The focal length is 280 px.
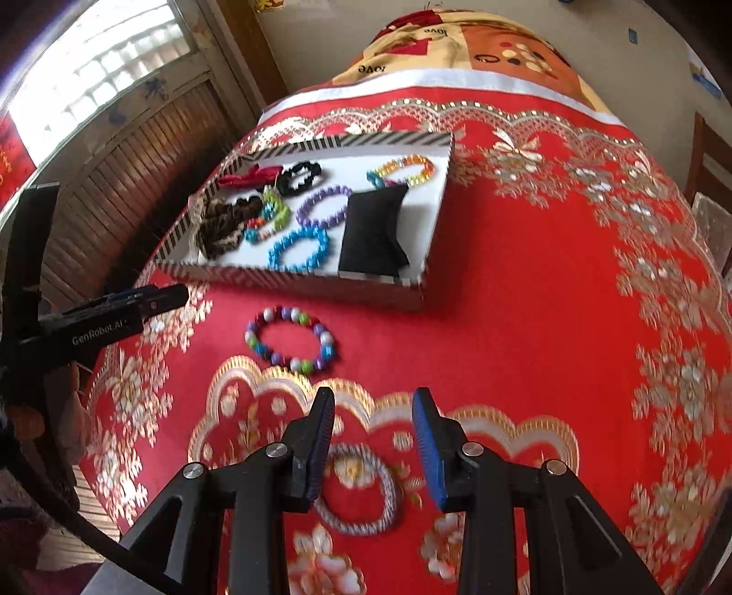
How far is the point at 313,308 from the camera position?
0.221 m

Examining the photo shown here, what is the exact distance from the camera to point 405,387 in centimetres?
17.7

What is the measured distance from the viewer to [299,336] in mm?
212

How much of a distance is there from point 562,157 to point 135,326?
18.46 inches

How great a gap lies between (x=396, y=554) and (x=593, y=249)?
286 millimetres

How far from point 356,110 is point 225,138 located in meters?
0.441

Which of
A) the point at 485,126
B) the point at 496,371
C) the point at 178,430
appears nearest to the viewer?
the point at 496,371

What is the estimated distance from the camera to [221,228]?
0.286m

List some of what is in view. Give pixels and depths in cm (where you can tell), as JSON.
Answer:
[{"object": "striped shallow box", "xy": [293, 279], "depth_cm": 20.6}, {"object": "red gold-patterned cloth", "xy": [525, 320], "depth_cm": 17.8}, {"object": "multicoloured bead bracelet", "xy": [290, 338]}, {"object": "grey twisted cord ring", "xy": [361, 490]}, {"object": "black pouch", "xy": [373, 233], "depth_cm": 20.5}, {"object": "blue bead bracelet", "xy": [298, 249]}]

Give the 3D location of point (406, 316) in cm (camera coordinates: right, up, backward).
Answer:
(2.7, 0.5, -20.0)

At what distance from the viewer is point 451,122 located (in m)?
0.311

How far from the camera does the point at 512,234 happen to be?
21.6 centimetres

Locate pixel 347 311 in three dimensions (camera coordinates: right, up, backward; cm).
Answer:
(-1.5, 1.0, -21.3)

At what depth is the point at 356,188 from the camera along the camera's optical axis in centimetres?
28.8

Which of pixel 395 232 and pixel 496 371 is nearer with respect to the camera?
pixel 496 371

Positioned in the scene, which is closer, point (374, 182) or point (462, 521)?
point (462, 521)

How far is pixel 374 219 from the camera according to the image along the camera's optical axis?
0.700 ft

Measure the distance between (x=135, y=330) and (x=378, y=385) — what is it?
15.5 centimetres
